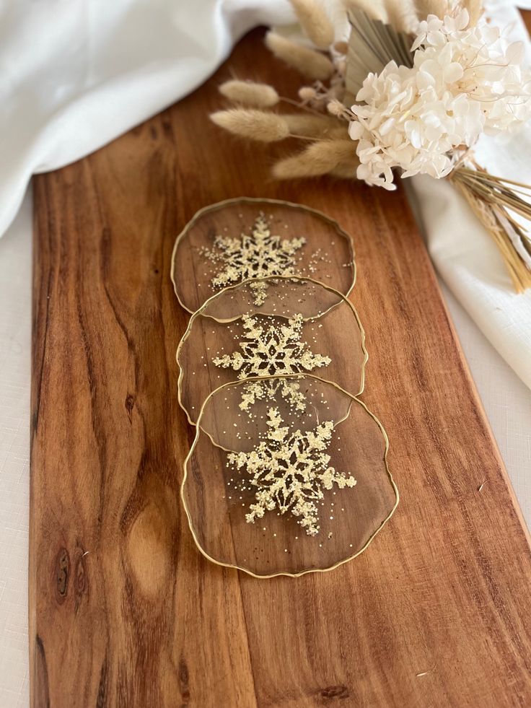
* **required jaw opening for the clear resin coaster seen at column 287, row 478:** 98 mm
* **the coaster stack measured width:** 91 mm
